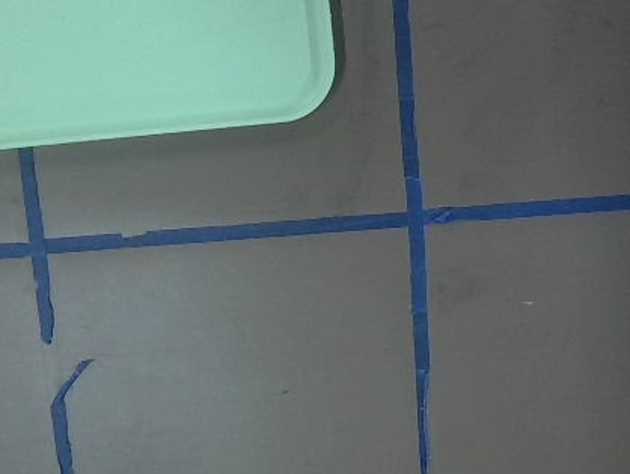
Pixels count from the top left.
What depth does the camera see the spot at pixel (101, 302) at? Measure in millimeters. 462 mm
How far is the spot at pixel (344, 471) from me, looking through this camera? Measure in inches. 18.6 in
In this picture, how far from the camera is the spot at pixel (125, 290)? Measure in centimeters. 46.1 cm
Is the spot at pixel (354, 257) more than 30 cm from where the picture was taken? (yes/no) yes
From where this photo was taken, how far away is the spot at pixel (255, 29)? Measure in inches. 17.4 in
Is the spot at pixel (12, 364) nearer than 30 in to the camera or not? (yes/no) yes
